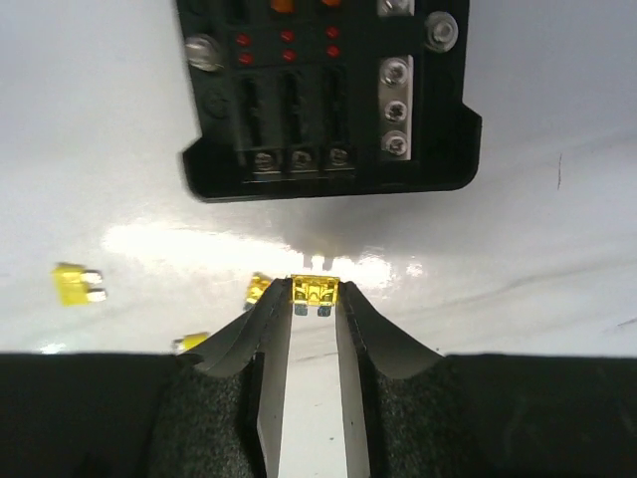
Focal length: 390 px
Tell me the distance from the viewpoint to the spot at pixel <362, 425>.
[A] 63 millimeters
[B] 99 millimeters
[A]
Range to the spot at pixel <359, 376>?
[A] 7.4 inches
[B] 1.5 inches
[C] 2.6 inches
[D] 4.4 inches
[C]
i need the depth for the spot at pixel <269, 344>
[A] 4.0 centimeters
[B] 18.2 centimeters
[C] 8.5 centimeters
[C]
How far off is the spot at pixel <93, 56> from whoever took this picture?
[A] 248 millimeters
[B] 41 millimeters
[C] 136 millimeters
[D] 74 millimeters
[C]
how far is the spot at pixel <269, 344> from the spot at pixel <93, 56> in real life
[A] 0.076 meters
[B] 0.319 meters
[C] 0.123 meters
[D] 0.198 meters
[C]
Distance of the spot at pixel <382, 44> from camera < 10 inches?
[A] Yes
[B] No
[A]
